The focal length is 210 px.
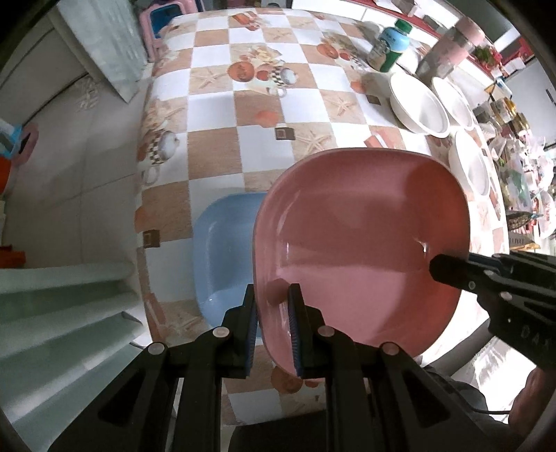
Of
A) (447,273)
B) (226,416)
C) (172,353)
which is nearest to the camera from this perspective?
(172,353)

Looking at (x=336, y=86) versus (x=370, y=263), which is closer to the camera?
(x=370, y=263)

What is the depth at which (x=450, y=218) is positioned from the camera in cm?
10.7

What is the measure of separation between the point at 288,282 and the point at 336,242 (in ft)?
0.128

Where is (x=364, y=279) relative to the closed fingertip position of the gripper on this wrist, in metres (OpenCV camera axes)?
(0.062, -0.007, 0.001)

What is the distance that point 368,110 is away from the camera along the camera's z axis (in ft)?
0.841

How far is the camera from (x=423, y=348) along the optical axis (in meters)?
0.109

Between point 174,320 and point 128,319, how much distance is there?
2.265ft

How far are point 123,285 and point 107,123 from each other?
0.817m

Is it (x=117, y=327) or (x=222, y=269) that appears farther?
(x=117, y=327)

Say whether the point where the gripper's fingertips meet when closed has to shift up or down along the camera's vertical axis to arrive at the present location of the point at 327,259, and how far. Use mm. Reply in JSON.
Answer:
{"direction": "up", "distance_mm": 21}

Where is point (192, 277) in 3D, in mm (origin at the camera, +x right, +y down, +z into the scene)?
(-84, 42, 210)

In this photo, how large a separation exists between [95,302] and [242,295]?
58.0cm

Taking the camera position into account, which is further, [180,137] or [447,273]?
[180,137]

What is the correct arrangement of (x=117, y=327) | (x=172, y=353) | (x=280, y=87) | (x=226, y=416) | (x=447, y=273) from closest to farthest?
1. (x=172, y=353)
2. (x=447, y=273)
3. (x=226, y=416)
4. (x=280, y=87)
5. (x=117, y=327)

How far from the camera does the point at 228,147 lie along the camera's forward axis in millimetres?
229

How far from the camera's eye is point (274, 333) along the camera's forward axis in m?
0.115

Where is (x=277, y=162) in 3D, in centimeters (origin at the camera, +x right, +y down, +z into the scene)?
(0.5, -8.5, 23.5)

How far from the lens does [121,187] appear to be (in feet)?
2.364

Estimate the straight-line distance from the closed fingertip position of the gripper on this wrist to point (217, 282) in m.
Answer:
0.091

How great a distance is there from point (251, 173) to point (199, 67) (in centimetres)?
20.3

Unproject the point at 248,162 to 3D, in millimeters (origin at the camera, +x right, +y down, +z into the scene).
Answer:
(-28, -85, 231)

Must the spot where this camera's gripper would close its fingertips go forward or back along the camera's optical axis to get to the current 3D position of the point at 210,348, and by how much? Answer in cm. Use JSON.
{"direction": "back", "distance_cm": 6.5}

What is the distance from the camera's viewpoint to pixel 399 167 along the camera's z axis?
0.353 feet

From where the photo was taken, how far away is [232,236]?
0.212 metres

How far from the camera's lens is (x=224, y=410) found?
20.1 centimetres

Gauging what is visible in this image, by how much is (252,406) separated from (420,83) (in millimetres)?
558
